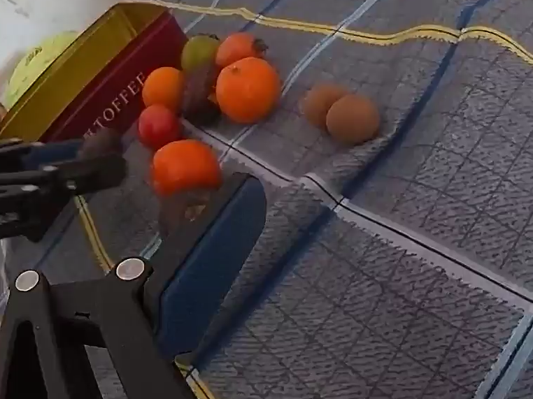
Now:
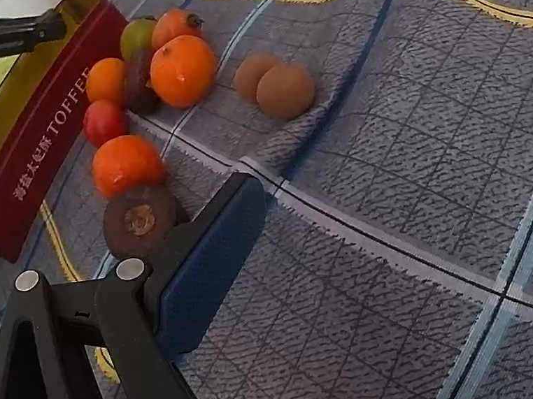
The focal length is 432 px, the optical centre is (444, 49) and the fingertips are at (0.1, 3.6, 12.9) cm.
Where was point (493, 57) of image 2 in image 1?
out of view
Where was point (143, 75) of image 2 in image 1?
[206, 88]
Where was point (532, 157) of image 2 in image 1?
out of view
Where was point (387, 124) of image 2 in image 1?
[452, 156]
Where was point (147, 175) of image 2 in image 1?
[207, 179]
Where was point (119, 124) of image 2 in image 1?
[174, 129]
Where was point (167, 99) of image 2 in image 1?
[230, 114]
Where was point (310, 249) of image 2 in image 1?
[371, 257]
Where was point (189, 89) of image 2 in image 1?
[254, 107]
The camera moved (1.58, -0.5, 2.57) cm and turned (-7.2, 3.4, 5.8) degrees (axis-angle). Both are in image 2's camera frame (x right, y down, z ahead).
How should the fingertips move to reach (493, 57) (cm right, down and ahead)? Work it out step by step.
Same point in image 1: out of view, so can't triangulate
Estimated depth ≈ 17.3 cm
Right of the camera = (x - centre x) * depth / focal length = (493 - 444) * 17.3 / 432 = 2.0 cm
Down from the camera = (y - centre y) * depth / focal length = (57 - 49) * 17.3 / 432 = 0.3 cm
From the fingertips = (right, down, depth) - fingertips = (2.0, 0.3, 17.3) - (0.1, 3.6, 12.9) = (1.9, -3.3, 4.4) cm
Would the fingertips close on that exact spot? no
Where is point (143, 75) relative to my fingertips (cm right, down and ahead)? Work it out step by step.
Same point in image 1: (206, 88)
Lens distortion: too large to triangulate
Estimated depth ≈ 20.8 cm
Right of the camera ≈ -17.7 cm
Down from the camera ≈ 1.5 cm
From the fingertips = (right, down, depth) - fingertips = (-17.7, 1.5, 20.8) - (0.1, 3.6, 12.9) = (-17.8, -2.1, 7.9) cm
Would the fingertips close on that exact spot? no
